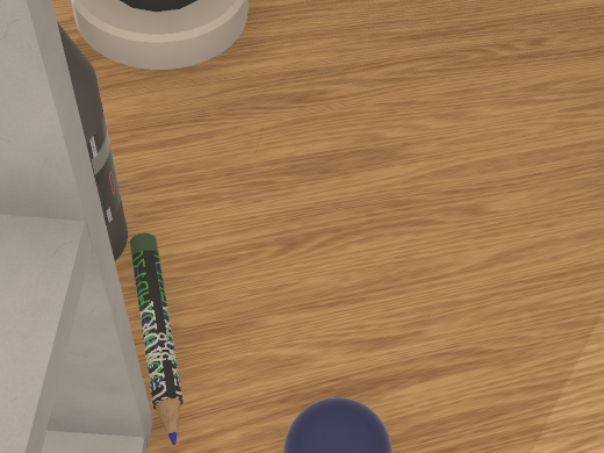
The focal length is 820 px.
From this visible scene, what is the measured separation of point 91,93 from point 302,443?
203 millimetres

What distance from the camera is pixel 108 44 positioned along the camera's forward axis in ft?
1.971

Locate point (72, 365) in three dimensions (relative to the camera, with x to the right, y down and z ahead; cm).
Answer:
(-10.2, 6.2, 36.9)

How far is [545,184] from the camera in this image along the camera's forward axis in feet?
1.886

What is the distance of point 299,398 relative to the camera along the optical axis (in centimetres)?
47.3

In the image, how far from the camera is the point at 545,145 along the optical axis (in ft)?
1.954

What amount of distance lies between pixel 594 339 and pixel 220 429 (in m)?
0.236

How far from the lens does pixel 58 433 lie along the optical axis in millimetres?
438

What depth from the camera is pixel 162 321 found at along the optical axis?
0.479 meters

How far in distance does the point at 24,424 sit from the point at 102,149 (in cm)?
23.3

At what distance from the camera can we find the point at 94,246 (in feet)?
0.948

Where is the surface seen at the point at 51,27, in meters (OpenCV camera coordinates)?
(-0.067, -0.053, 0.220)

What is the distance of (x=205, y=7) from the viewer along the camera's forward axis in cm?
60.6

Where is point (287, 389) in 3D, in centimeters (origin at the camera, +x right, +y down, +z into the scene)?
(-0.8, 9.5, 47.6)

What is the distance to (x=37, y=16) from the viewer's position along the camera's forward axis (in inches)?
8.17

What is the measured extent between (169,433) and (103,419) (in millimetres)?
41
